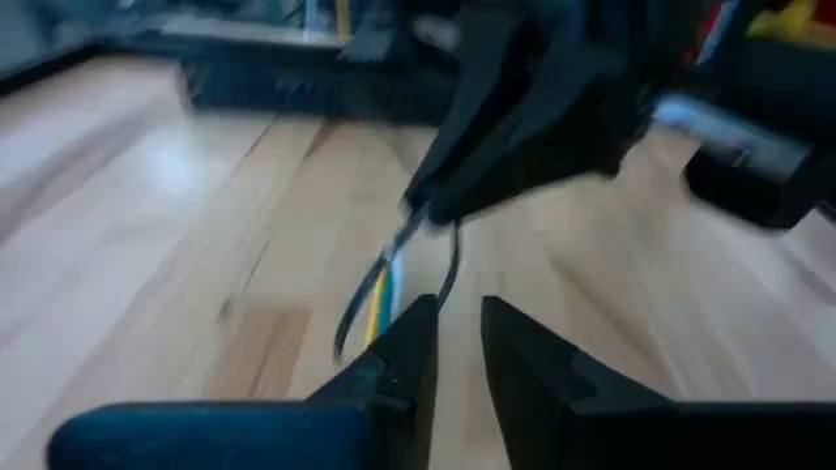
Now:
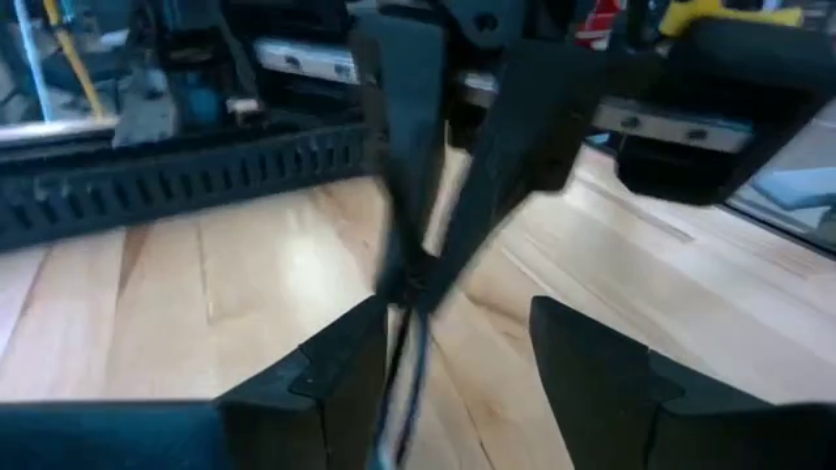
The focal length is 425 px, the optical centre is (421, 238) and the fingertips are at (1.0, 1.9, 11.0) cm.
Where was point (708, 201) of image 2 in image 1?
[770, 223]
